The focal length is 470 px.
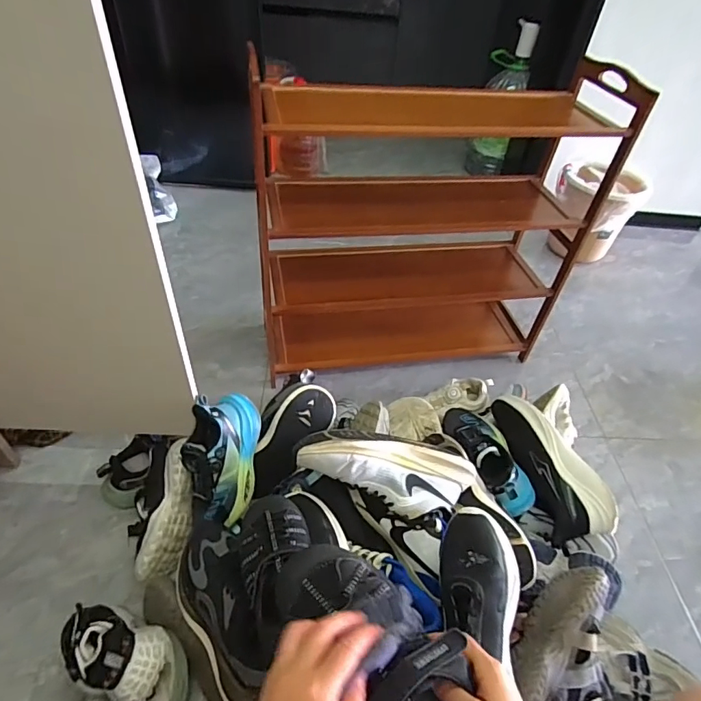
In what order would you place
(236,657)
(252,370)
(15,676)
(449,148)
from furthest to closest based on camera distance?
(449,148)
(252,370)
(15,676)
(236,657)

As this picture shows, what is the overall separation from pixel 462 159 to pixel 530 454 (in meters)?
1.555

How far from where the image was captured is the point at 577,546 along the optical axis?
0.813 metres

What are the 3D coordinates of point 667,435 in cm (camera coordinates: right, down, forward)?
(71.9, 19.2, 105.9)

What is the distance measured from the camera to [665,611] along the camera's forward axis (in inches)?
31.82

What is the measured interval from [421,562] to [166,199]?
1351 millimetres

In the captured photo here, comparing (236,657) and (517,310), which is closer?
(236,657)

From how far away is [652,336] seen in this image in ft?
4.267

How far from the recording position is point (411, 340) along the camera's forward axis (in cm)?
119.0

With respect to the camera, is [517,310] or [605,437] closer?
[605,437]

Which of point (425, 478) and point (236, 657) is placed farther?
point (425, 478)

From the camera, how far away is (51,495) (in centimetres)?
85.0

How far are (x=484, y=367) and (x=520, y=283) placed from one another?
0.228 metres

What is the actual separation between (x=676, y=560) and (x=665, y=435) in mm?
293

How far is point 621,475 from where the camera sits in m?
0.994

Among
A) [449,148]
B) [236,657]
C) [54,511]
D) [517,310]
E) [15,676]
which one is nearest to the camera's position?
[236,657]

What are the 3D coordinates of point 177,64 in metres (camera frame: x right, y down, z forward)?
(-0.851, -1.410, 2.297)

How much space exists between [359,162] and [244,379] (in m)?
1.295

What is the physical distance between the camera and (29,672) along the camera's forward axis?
678mm

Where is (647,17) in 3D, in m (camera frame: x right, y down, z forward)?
(1.064, -1.191, 1.668)

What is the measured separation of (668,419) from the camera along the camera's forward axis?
1.094m

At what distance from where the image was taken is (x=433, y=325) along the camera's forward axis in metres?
1.195

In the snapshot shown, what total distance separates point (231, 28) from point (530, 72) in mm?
1533
